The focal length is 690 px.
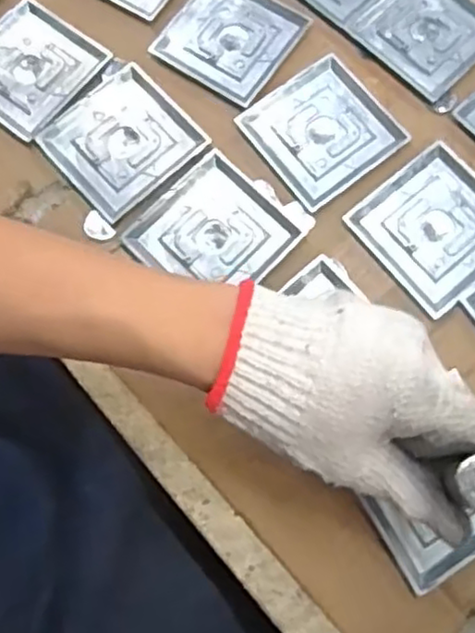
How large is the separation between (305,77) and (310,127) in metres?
0.040

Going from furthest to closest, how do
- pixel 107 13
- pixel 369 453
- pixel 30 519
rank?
pixel 107 13, pixel 30 519, pixel 369 453

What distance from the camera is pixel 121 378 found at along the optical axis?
0.452 meters

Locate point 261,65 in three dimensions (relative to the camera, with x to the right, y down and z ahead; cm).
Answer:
(1.7, -18.7, 48.3)

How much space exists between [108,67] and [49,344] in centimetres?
24.8

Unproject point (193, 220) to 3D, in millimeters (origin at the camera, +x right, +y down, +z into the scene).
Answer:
(-29, -68, 465)

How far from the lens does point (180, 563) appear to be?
1.592 feet

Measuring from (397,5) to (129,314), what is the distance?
32.3 cm

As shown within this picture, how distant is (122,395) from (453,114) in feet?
0.962

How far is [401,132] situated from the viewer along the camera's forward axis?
0.461 m

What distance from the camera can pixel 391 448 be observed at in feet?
1.093

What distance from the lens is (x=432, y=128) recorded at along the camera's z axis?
1.509 ft

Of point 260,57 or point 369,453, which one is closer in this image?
point 369,453

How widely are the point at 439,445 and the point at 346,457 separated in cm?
4.3

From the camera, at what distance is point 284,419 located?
0.331 m

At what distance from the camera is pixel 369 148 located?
46.2 cm

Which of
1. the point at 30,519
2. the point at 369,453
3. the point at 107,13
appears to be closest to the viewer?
the point at 369,453

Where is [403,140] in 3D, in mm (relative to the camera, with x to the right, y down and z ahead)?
(116, -124, 457)

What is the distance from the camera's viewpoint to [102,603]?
459 mm

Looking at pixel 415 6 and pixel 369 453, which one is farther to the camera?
pixel 415 6

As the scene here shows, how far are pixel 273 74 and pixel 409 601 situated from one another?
13.66 inches

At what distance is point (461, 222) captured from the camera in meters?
0.446
